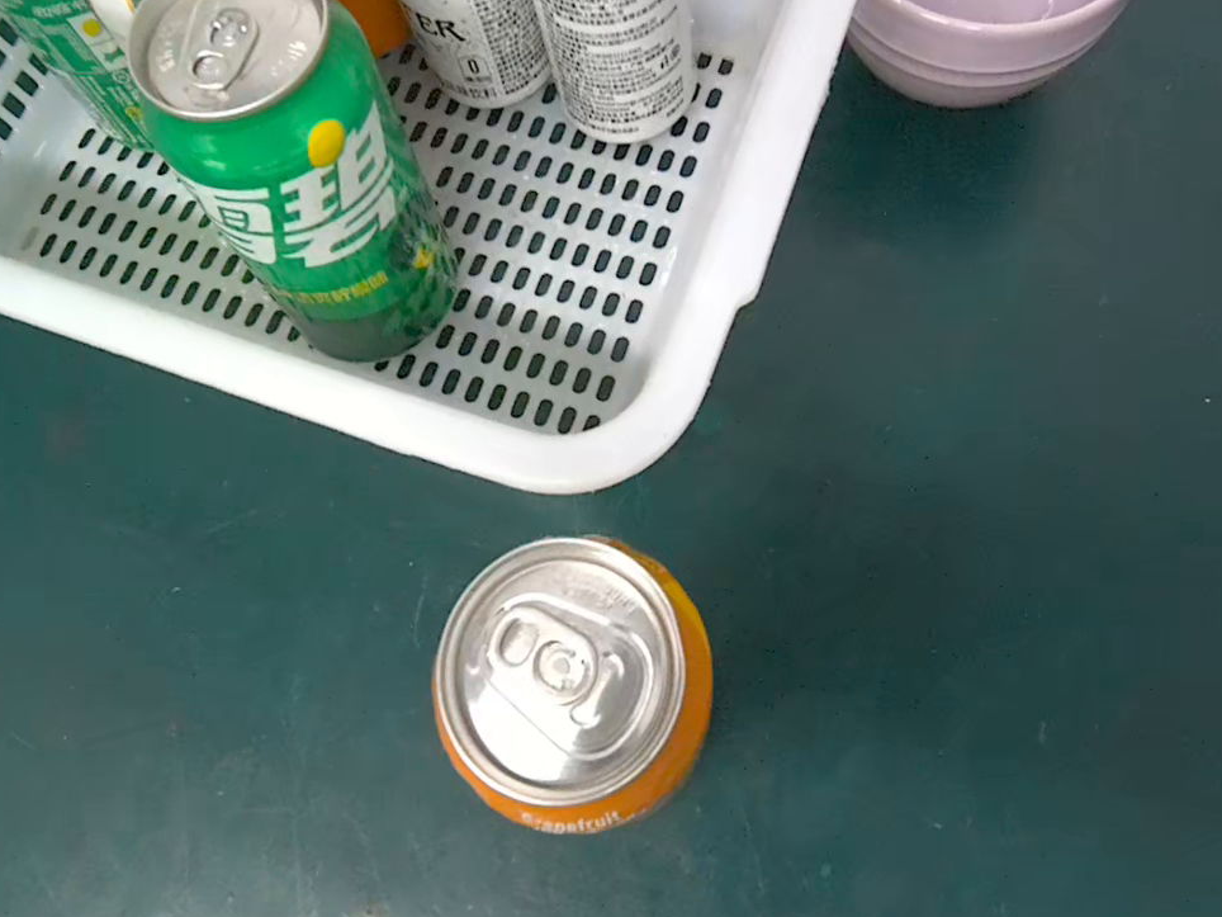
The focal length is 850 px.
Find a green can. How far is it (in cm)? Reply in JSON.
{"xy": [270, 114], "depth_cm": 22.5}
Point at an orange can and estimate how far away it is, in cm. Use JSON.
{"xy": [574, 658], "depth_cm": 18.8}
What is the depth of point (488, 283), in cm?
34.4
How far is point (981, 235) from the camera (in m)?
0.341
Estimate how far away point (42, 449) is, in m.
0.339
